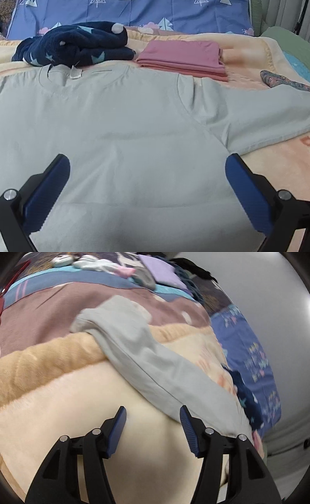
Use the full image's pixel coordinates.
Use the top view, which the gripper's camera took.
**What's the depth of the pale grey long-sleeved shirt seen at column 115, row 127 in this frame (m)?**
The camera is 0.241 metres from the pale grey long-sleeved shirt seen at column 115, row 127.

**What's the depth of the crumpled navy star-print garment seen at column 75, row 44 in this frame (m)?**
The camera is 0.338 metres from the crumpled navy star-print garment seen at column 75, row 44.

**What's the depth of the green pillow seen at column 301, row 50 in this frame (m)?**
The camera is 0.670 metres from the green pillow seen at column 301, row 50.

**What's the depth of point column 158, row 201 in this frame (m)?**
The camera is 0.172 metres from point column 158, row 201.

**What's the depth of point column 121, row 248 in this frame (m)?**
The camera is 0.133 metres from point column 121, row 248.

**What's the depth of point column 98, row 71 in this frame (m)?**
The camera is 0.333 metres from point column 98, row 71.

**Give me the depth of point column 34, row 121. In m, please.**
It's about 0.234 metres away.

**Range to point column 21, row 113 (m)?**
Roughly 0.242 metres.

